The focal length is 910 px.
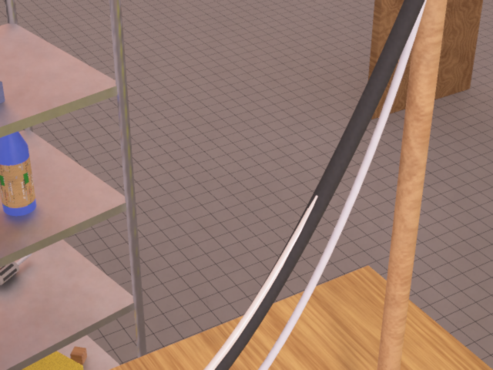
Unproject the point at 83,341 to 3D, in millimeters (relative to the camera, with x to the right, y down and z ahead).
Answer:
(-319, 307, 1783)

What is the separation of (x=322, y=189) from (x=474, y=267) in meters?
1.897

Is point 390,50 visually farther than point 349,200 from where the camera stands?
No

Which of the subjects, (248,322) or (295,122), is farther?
(295,122)

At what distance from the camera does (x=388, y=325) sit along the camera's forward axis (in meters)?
0.677

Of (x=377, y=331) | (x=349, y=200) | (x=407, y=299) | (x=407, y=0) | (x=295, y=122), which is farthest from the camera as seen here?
(x=295, y=122)

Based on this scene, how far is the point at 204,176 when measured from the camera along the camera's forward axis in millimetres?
2724

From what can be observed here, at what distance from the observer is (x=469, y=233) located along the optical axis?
97.55 inches

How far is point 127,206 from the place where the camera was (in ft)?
4.779

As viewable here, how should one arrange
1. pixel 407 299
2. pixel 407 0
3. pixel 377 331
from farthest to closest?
pixel 377 331 → pixel 407 299 → pixel 407 0

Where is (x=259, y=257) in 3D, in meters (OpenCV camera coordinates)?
(0.035, 0.189, 2.386)

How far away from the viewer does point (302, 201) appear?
2610 millimetres

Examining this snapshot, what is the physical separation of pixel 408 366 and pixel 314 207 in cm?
34.8

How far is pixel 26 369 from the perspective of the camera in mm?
1664

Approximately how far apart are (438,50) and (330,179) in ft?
0.346

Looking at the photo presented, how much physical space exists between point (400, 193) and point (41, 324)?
1.029 meters

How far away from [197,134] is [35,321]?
148.1 centimetres

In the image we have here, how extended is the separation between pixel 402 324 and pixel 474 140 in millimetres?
2332

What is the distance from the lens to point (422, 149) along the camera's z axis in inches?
23.42

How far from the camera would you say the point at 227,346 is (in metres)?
0.547

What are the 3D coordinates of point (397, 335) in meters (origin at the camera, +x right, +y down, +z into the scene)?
(0.113, 0.112, 0.680)

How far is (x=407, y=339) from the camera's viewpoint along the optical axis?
87.2 cm

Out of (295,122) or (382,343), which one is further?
(295,122)
